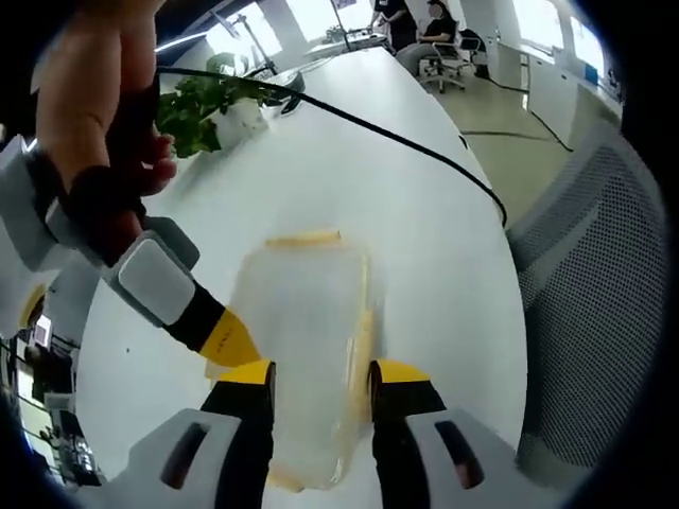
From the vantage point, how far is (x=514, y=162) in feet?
3.812

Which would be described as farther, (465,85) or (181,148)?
(465,85)

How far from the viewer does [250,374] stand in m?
0.089

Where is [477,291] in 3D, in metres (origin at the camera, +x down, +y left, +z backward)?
(0.032, -0.135, -0.174)

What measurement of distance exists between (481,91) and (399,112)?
2865 millimetres

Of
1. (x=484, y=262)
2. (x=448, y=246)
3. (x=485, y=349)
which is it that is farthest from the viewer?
(x=448, y=246)

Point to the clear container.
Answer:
[308,350]

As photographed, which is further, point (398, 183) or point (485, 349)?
point (398, 183)

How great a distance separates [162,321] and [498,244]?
27.0cm

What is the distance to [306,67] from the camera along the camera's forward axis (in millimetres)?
1029

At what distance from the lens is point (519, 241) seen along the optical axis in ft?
0.592

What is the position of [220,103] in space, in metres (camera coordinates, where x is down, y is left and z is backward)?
(-0.392, 0.286, -0.424)

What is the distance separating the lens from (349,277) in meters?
0.225

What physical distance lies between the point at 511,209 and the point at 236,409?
1515mm

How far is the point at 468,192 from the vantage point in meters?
0.230

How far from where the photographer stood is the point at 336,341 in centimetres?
19.5

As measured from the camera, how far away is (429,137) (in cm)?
30.4
